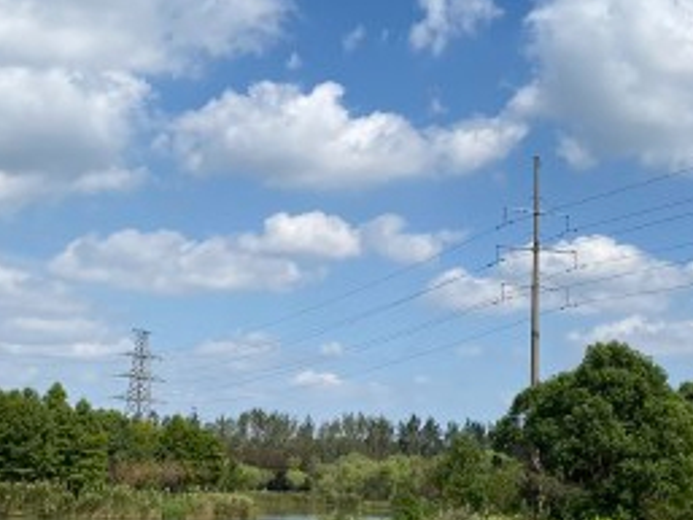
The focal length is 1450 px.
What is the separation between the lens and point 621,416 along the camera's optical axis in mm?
36729

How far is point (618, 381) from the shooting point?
36630 mm

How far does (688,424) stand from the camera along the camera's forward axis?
37.0 m

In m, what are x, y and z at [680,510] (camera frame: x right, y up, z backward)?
(8.29, -6.23, -36.40)

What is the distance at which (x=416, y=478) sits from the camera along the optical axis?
47.9m

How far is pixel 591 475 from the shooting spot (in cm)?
3718

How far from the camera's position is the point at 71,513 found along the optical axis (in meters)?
67.8

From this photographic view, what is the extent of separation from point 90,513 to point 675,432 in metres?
38.1

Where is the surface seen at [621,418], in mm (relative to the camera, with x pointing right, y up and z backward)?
(6887, -3988, -36698)

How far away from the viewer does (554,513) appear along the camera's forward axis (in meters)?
37.3

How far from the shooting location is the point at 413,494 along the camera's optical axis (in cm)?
4545

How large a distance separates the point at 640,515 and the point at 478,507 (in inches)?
227

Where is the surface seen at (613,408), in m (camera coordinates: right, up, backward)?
(6.67, -3.71, -36.63)

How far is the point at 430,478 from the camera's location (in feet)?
146
